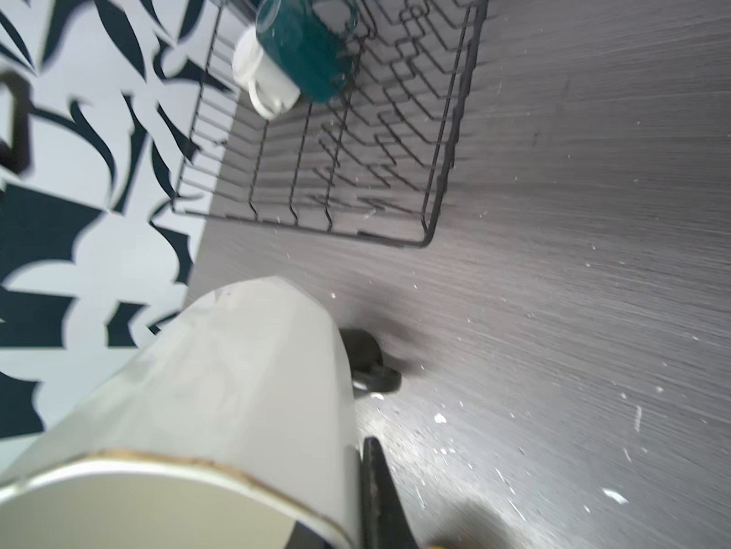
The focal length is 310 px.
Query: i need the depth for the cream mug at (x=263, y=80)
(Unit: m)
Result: 0.437
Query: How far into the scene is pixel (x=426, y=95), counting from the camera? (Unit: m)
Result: 0.386
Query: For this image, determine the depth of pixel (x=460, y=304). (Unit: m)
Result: 0.326
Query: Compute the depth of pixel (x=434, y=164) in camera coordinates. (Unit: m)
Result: 0.352
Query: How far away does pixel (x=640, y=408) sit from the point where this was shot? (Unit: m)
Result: 0.239
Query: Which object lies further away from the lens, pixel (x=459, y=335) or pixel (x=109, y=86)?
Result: pixel (x=109, y=86)
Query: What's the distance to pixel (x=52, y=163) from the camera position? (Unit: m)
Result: 0.488
